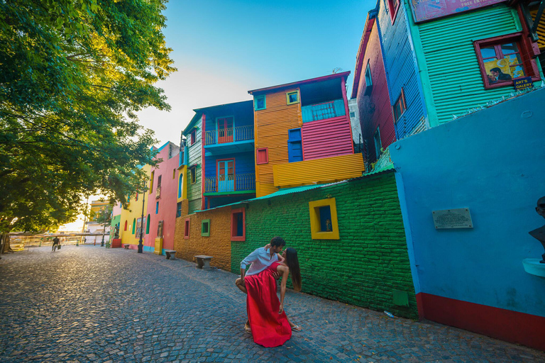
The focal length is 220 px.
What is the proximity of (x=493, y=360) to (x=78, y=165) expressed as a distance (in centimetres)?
1254

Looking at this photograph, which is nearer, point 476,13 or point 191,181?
point 476,13

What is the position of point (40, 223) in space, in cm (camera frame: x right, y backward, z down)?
(-1339, -1293, 243)

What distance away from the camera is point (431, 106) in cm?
649

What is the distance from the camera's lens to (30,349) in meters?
3.21

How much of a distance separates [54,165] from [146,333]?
1062cm

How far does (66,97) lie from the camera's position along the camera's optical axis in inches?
248

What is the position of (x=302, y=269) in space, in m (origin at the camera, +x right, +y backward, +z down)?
(0.88, -6.54, 2.55)

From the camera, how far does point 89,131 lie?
9492 millimetres

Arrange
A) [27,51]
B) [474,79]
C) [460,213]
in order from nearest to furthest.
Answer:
1. [460,213]
2. [27,51]
3. [474,79]

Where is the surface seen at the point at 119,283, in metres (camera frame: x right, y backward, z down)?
(-5.22, -7.67, 3.50)

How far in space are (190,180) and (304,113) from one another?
374 inches

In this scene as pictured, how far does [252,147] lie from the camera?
1484cm

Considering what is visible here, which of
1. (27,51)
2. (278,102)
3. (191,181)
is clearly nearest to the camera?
(27,51)

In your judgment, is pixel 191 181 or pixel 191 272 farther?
pixel 191 181

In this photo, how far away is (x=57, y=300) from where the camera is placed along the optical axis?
18.9 ft

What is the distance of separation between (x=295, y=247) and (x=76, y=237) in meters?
52.3

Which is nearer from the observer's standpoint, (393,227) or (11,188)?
(393,227)

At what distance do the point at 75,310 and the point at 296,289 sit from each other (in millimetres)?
5102

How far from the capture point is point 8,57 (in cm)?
482

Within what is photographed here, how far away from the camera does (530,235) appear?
3.29 metres

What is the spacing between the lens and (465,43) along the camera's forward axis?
6.70m

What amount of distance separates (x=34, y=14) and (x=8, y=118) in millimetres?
5385
